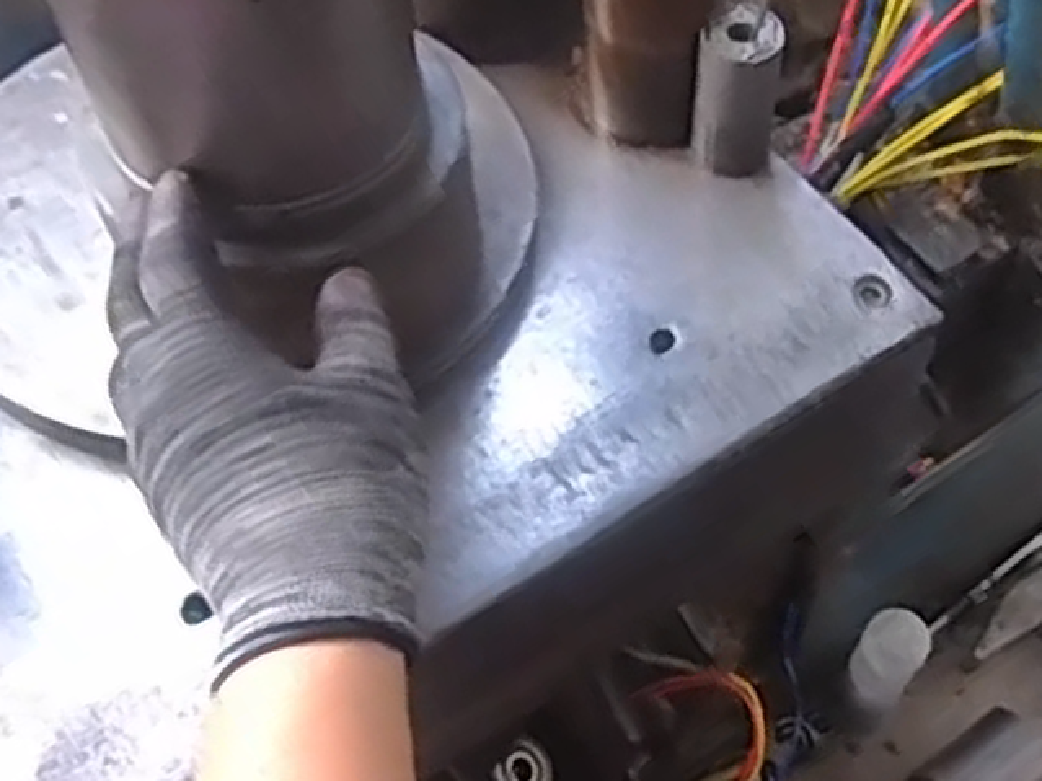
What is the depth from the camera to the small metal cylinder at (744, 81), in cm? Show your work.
Edge pixels: (748, 5), (727, 178)
Physical span parallel to the image plane ≈ 8.2 cm
Span in pixels = √((748 - 727)² + (178 - 5)²) = 174 px
Focal length ≈ 1280 px
Depth = focal length · physical span / span in pixels = 1280 · 8.2 / 174 = 60.3 cm
